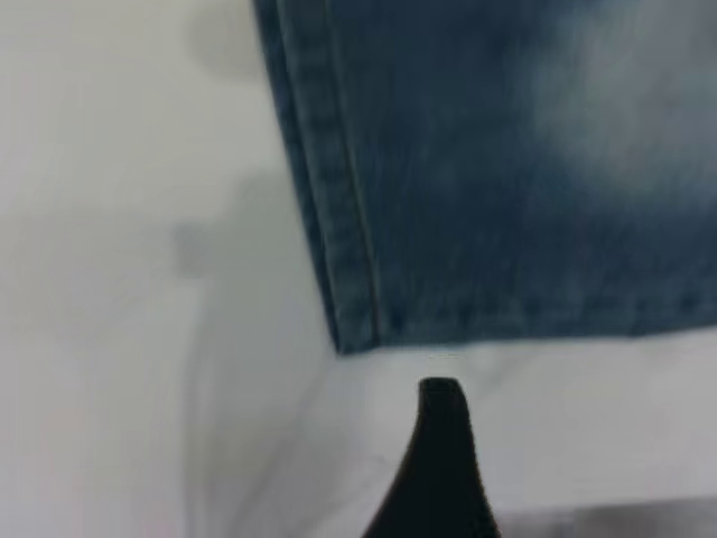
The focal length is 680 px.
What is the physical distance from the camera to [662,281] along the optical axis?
30.1cm

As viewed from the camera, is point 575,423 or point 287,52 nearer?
point 287,52

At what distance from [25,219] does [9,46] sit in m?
0.065

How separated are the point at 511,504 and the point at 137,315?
0.194m

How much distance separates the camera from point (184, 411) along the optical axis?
30.1 centimetres

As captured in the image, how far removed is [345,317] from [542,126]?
0.112 metres

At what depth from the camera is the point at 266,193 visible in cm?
28.1

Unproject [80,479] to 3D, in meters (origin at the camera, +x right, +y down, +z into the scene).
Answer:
(-0.125, 0.088, 0.303)

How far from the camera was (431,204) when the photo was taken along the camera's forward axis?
0.916ft

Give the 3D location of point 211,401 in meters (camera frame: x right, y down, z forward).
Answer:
(-0.067, 0.054, 0.301)

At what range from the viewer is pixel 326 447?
313 mm

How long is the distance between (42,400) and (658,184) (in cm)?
27.4

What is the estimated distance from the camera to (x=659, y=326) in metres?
0.308

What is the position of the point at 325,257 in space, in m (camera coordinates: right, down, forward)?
(-0.017, -0.009, 0.286)

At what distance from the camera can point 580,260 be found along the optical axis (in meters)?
0.293

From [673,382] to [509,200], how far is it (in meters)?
0.124

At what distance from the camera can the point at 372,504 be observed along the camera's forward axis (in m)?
0.322

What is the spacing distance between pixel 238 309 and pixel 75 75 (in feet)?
0.361

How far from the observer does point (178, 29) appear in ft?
0.861
